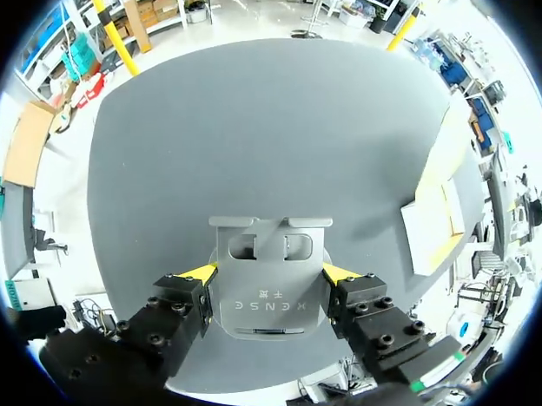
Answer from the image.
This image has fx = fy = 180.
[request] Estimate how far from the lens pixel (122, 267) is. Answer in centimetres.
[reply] 20.9 centimetres
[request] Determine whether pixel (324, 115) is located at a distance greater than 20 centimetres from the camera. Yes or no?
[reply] Yes
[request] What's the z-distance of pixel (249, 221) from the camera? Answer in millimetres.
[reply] 95 millimetres
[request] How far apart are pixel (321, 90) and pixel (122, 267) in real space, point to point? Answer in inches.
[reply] 18.6 inches
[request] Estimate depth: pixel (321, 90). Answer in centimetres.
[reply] 29.5 centimetres
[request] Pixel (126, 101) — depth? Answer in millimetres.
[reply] 250 millimetres
